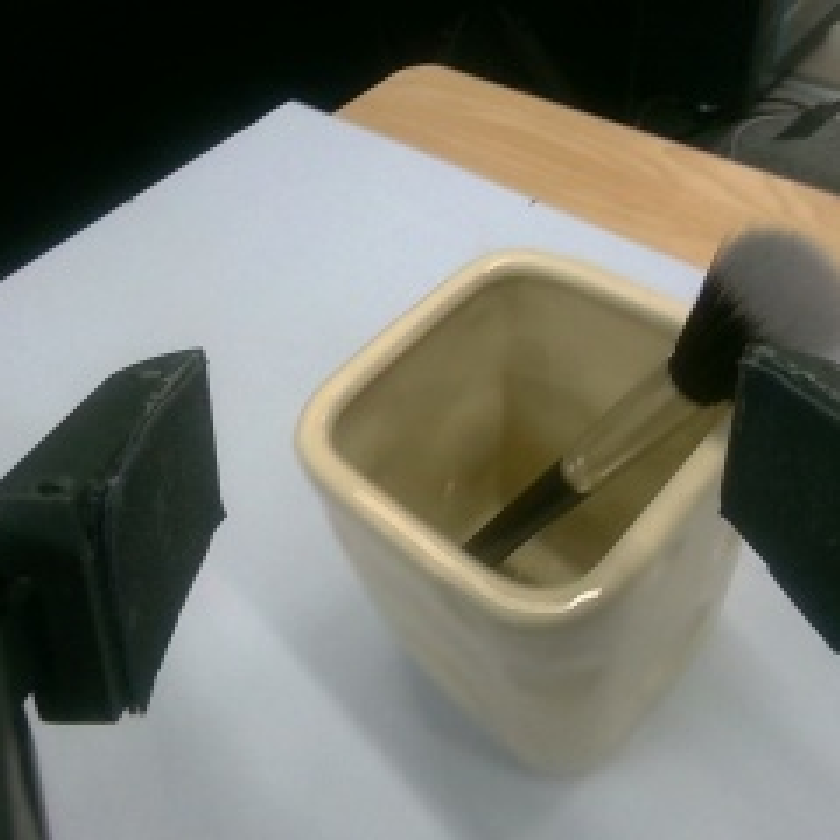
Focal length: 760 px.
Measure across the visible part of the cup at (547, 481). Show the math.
Real size ~ 11.1 cm
Endpoints: (406, 312), (691, 653)
Size in the image = sqrt((691 - 406)**2 + (653 - 312)**2) = 444 px
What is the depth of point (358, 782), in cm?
22.1
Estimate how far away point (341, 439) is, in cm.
17.2
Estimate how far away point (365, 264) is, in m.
0.37
